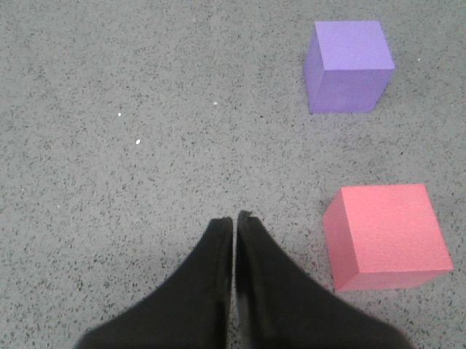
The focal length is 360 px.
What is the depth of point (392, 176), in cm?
32.0
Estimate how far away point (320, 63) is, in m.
0.31
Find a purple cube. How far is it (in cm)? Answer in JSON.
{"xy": [348, 65], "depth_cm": 30.6}
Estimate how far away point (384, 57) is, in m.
0.31
